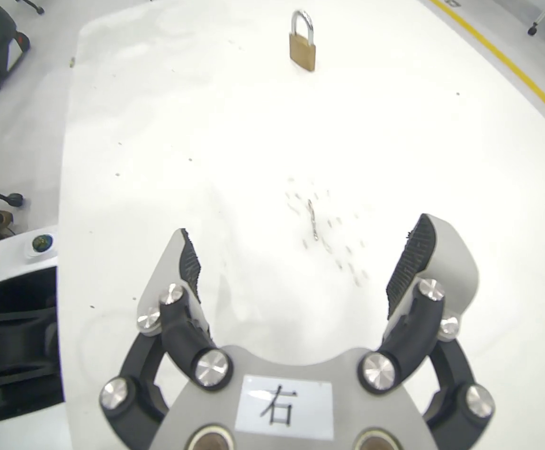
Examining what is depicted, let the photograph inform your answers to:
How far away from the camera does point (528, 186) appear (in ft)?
0.660

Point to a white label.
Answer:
(285,405)

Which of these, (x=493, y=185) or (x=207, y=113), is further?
(x=207, y=113)

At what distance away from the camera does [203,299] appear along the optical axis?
0.202 meters

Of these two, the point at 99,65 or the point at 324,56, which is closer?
the point at 324,56

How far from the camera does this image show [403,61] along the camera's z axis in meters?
0.283

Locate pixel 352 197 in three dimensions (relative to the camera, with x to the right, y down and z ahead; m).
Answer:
(0.081, -0.027, 0.218)

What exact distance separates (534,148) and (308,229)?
280 mm

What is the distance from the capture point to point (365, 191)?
8.62 inches

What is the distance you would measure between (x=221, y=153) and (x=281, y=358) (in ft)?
0.692

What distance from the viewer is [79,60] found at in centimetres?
37.3

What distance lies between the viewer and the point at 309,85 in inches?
11.08

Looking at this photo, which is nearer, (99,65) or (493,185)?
(493,185)

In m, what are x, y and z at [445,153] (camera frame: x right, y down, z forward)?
(0.189, -0.077, 0.225)

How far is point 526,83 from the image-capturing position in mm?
1209

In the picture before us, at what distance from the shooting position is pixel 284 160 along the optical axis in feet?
0.797

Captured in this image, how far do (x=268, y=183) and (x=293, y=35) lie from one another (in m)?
0.204

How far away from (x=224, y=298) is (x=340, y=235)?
0.118 m
